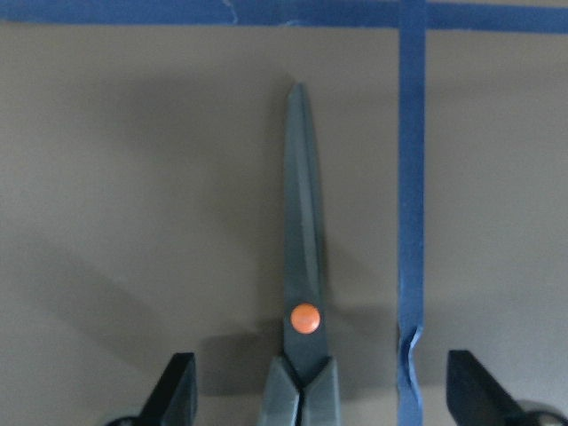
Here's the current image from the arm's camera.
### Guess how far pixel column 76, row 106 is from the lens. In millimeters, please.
140 mm

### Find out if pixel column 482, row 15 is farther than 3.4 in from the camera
yes

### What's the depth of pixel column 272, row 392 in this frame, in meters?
0.146 m

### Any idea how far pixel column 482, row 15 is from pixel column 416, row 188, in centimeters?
6.9 cm

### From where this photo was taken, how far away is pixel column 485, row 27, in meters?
0.153 m

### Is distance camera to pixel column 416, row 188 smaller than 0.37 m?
yes

